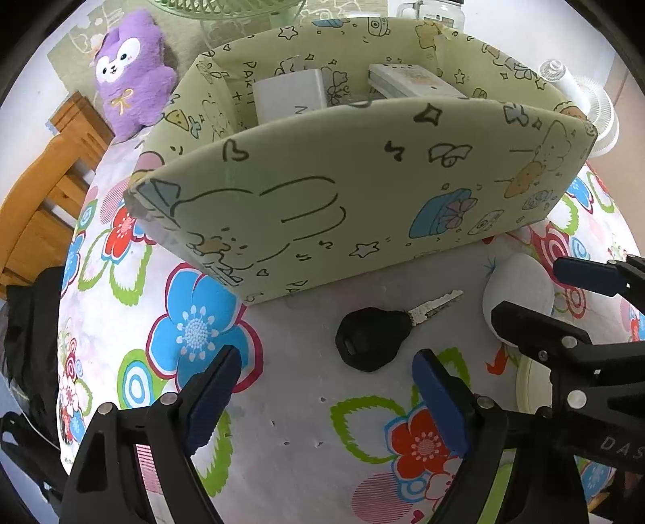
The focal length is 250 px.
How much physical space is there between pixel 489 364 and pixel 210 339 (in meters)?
0.160

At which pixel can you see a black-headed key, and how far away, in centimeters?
[379,336], 11.8 centimeters

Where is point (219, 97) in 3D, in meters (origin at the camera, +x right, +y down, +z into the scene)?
(-0.065, -0.112, 0.110)

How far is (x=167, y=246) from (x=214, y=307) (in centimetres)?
7.2

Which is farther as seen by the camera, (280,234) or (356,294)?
(356,294)

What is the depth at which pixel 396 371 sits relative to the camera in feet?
0.379

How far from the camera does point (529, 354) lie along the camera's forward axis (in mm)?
74

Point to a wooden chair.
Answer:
(48,193)

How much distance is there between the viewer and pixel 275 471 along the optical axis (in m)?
0.101

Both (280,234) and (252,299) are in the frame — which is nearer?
(280,234)

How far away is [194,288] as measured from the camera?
0.143 m

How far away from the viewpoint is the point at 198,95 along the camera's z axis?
0.082 metres

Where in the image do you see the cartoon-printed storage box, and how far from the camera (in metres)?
[363,193], 0.066 metres

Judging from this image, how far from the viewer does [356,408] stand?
11.1 centimetres

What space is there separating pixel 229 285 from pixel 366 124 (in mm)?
84

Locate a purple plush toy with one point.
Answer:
(129, 81)

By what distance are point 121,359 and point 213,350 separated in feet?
0.289

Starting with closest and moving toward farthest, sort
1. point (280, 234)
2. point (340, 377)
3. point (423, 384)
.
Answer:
point (280, 234), point (423, 384), point (340, 377)

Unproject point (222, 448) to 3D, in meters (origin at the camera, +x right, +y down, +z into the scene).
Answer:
(-0.058, 0.094, 0.107)

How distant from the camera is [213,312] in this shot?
0.446ft

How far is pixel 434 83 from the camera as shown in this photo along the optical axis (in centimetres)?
11.5
